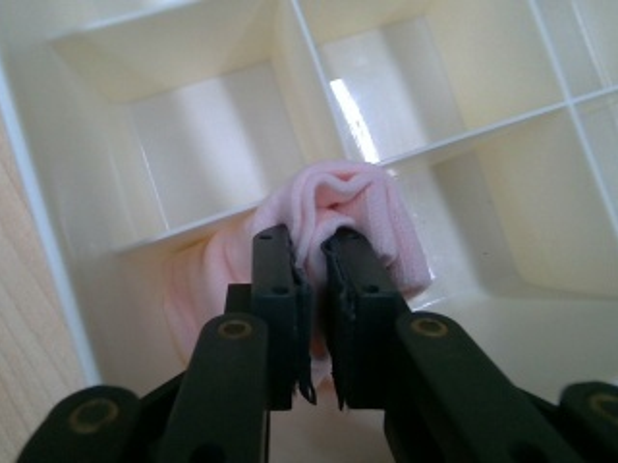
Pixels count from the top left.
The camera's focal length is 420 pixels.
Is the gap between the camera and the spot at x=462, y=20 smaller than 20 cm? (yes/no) Yes
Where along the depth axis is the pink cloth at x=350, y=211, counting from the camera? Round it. Its depth is about 10 cm.
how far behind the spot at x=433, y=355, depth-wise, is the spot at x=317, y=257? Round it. The gap is 3 cm.
